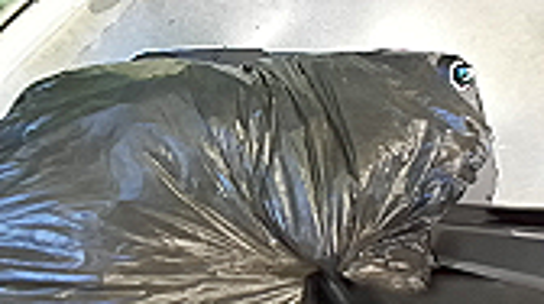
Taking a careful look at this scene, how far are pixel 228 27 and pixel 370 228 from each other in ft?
2.432

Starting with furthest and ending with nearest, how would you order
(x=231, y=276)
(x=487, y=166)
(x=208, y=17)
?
(x=208, y=17) → (x=487, y=166) → (x=231, y=276)

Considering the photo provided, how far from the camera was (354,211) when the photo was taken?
12.5 cm

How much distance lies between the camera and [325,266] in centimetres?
12.1

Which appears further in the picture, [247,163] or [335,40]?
[335,40]

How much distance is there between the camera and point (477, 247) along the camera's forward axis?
0.205 m

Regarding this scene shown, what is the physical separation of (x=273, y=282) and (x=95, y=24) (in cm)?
78.5

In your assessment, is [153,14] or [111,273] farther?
[153,14]

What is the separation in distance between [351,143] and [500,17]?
1.140 m

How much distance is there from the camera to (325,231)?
0.398 ft

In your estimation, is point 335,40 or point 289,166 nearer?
point 289,166

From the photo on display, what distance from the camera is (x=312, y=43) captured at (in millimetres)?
810

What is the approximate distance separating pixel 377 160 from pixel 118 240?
11.7 centimetres

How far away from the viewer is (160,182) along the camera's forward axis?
12.6 cm

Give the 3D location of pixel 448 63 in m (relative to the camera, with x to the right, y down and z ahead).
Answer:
(0.314, -0.159, 0.523)

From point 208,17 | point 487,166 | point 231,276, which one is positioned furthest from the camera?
point 208,17

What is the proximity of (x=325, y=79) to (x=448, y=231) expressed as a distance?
0.169 metres

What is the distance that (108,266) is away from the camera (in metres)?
0.123

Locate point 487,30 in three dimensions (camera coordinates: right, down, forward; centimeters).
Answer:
(67.6, -38.2, 92.1)

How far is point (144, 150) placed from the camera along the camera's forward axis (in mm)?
130

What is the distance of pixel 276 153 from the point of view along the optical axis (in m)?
0.128

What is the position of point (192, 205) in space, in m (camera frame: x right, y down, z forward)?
(-0.033, 0.022, 0.123)

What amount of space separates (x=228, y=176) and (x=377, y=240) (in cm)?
7.3
